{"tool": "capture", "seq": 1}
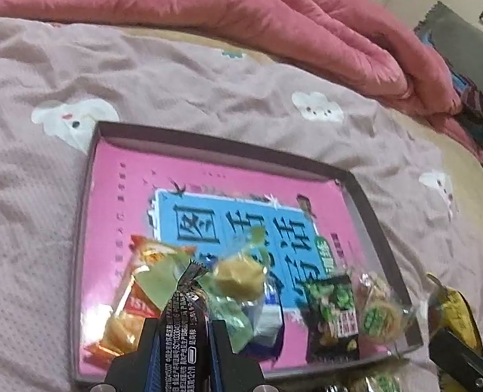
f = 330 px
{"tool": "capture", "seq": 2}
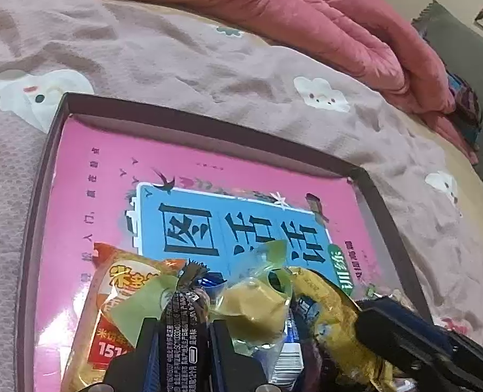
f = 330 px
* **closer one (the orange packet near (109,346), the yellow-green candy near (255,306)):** The orange packet.
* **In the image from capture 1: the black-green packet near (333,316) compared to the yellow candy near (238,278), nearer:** The yellow candy.
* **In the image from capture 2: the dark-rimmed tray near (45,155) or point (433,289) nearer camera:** The dark-rimmed tray near (45,155).
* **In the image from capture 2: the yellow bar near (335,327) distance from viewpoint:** 0.167 m.
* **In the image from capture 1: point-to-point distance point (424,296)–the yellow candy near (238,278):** 0.302 m.
